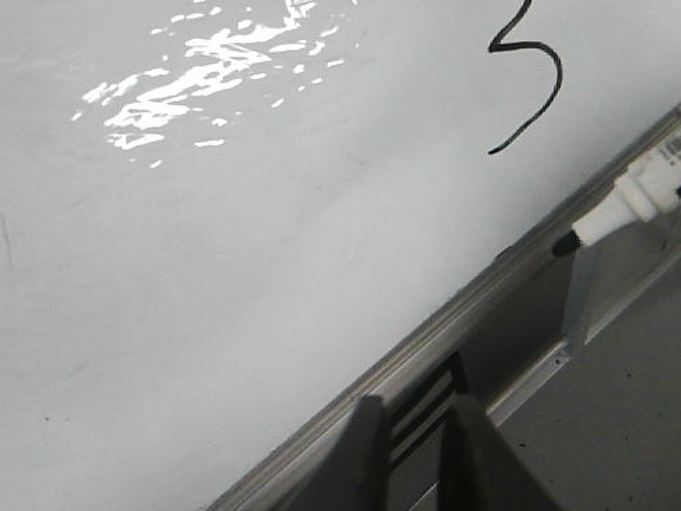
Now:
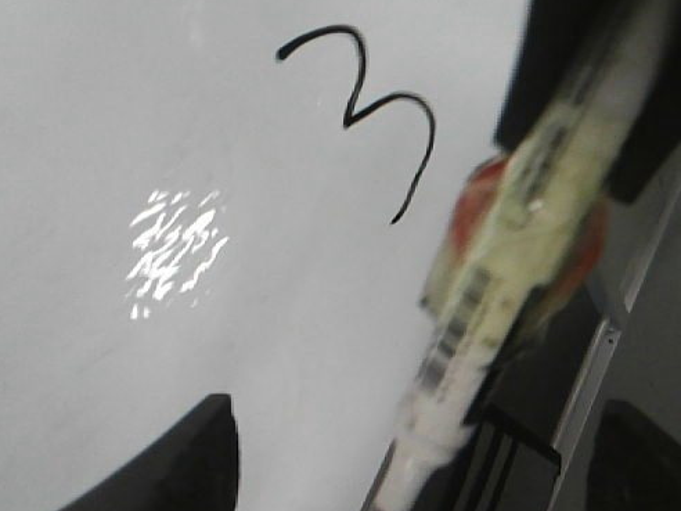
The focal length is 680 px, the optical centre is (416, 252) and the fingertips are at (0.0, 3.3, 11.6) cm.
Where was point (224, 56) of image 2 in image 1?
out of view
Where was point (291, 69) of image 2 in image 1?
out of view
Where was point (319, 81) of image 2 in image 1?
[486, 0]
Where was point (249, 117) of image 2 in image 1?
[417, 1]
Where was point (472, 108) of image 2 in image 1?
[589, 93]
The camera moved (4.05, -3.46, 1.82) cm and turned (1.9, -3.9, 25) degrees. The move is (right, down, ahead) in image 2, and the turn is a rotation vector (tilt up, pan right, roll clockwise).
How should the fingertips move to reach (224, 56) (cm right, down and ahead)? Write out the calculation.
Match in image 1: out of view, so can't triangulate
Depth by eye ≈ 24.9 cm
Right of the camera ≈ -6.9 cm
Down from the camera ≈ -7.1 cm
From the fingertips = (right, down, depth) − fingertips = (-6.9, -7.1, 24.9) − (0.0, 3.3, 11.6) = (-6.9, -10.4, 13.3) cm
Between the fingers? no
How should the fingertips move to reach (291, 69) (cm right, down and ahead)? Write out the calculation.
Match in image 1: out of view, so can't triangulate
Depth by eye ≈ 26.0 cm
Right of the camera = (x − centre x) × depth / focal length = (291 − 416) × 26.0 / 680 = -4.8 cm
Down from the camera = (y − centre y) × depth / focal length = (69 − 252) × 26.0 / 680 = -7.0 cm
From the fingertips = (right, down, depth) − fingertips = (-4.8, -7.0, 26.0) − (0.0, 3.3, 11.6) = (-4.8, -10.3, 14.4) cm
Between the fingers? no
